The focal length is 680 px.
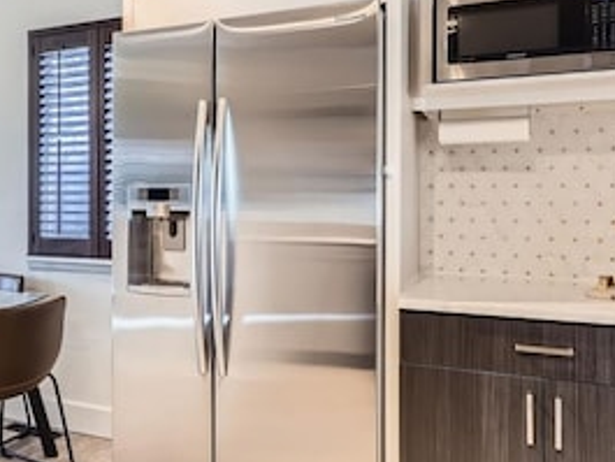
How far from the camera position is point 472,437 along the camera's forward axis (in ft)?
7.30

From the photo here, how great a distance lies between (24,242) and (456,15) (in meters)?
2.68

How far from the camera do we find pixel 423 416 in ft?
7.43

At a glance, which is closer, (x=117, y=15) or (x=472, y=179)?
(x=472, y=179)

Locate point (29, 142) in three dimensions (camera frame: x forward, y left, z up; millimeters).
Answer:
(3719, 1604, 507)

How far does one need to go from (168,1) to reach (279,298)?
1.21 m

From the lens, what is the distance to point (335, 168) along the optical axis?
220 centimetres

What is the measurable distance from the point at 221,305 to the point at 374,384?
558 mm

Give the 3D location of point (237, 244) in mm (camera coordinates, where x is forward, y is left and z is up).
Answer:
(2302, 246, -44)

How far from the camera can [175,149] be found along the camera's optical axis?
238 cm

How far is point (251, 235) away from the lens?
2294mm

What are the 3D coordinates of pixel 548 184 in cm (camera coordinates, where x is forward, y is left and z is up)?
(268, -88, 18)

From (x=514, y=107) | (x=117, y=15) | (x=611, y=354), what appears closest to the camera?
(x=611, y=354)

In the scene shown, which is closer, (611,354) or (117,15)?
(611,354)

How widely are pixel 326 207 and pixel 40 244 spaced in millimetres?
2156

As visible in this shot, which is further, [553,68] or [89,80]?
[89,80]

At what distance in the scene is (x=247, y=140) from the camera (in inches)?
89.8

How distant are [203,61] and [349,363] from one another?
1.13 meters

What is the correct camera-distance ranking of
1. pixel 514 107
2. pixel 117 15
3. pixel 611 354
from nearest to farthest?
pixel 611 354 < pixel 514 107 < pixel 117 15

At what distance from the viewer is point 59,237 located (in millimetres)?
3662

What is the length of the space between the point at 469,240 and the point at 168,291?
3.93 feet

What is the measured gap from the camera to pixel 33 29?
3707mm

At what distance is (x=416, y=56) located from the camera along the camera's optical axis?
2450mm
